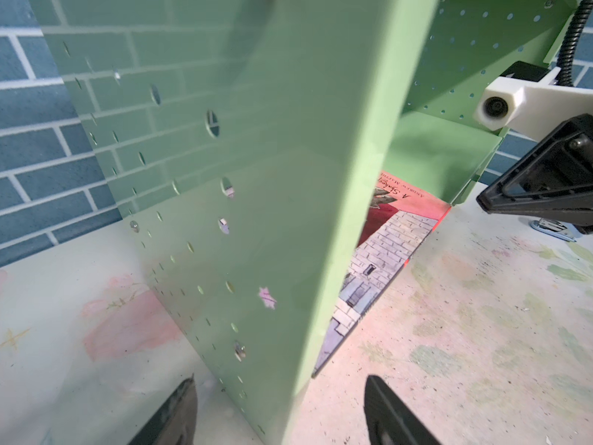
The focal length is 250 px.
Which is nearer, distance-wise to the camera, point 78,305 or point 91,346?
point 91,346

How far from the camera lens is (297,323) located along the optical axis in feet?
0.239

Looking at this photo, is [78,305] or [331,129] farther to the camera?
[78,305]

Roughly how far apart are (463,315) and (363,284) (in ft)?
0.784

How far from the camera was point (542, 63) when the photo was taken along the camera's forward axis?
37.8 cm

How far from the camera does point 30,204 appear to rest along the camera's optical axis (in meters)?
0.301

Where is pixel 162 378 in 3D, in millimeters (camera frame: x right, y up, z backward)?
(-125, -136, -214)

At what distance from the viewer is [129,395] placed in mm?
201

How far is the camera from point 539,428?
0.228m

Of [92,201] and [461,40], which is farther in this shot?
[461,40]

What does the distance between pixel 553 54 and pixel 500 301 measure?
1.005 ft

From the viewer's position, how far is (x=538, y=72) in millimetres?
230

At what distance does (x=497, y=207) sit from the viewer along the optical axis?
19.2cm

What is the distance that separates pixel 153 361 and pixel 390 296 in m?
0.277

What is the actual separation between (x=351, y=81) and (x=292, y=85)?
0.012m

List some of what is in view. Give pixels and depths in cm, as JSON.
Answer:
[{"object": "red-and-grey book", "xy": [384, 238], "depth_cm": 19.2}]

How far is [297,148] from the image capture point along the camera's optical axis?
4.9 centimetres

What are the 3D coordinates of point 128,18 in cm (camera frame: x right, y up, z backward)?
(-5.4, 6.0, -8.1)
